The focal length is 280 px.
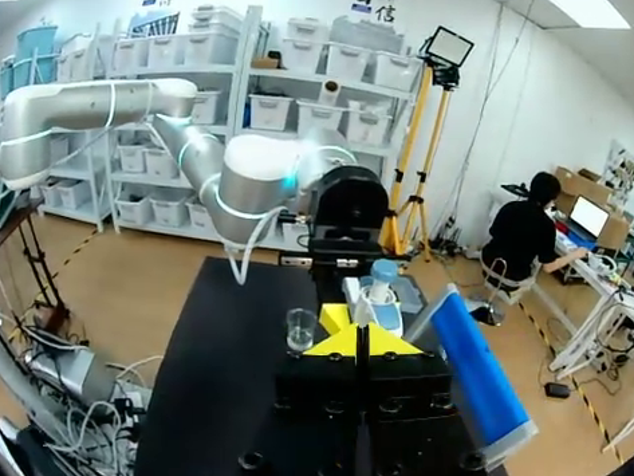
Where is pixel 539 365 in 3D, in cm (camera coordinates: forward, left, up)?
(135.8, -148.1, -93.1)

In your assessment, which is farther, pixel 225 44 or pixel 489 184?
pixel 489 184

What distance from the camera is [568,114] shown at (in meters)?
2.004

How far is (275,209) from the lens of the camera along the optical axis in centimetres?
42.0

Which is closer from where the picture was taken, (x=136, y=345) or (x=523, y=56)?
(x=136, y=345)

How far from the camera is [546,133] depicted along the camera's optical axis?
214.8 cm

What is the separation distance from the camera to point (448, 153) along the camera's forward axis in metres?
2.310

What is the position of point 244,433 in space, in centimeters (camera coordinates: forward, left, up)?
(42.3, 15.1, -36.0)

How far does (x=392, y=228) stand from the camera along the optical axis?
1955 millimetres

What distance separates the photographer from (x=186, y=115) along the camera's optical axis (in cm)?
58.7

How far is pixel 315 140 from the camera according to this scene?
1.368 feet

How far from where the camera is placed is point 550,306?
167.7 centimetres

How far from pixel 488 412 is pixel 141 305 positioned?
1.888m

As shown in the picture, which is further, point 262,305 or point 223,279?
point 223,279

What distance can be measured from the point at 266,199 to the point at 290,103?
5.578 feet

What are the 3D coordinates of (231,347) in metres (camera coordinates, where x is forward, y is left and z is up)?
(0.598, 0.204, -0.251)

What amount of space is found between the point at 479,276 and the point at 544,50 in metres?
2.534

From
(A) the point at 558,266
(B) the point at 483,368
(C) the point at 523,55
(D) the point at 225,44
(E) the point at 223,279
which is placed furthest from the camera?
(C) the point at 523,55

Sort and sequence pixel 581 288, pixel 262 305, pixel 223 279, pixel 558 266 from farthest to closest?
pixel 581 288
pixel 558 266
pixel 223 279
pixel 262 305

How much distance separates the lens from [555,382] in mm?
1195

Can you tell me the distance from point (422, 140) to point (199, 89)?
199.1cm

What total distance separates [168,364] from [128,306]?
1366 mm

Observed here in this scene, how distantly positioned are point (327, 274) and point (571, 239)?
2.044 m
